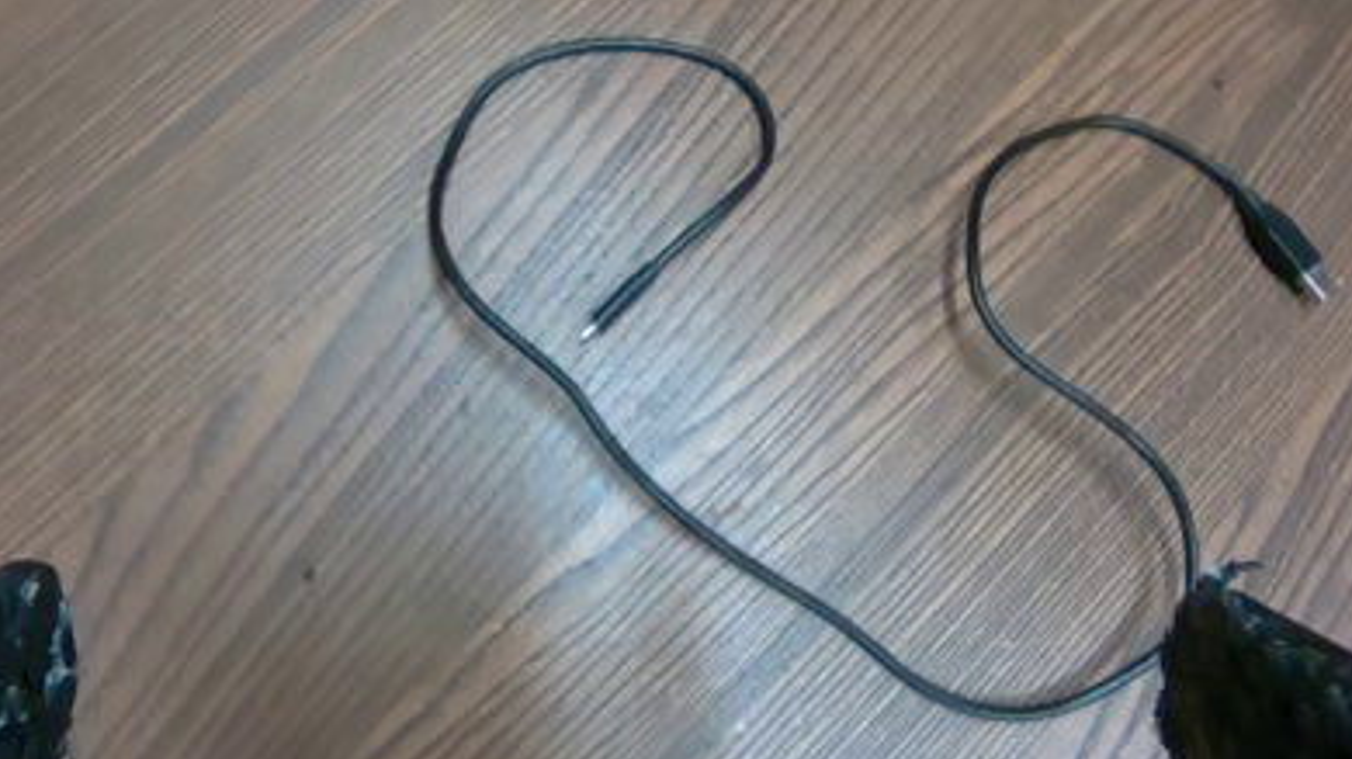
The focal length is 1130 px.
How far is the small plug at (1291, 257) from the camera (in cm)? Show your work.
True size ~ 4.9 cm
Opposite edges: (1240, 205), (1330, 296)
Apparent size = sqrt((1330 - 1240)**2 + (296 - 205)**2) = 128 px
Depth = focal length * true size / apparent size = 1130 * 4.9 / 128 = 43.3 cm
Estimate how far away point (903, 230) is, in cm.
43.0
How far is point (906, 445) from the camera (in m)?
0.409
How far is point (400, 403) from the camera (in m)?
0.399
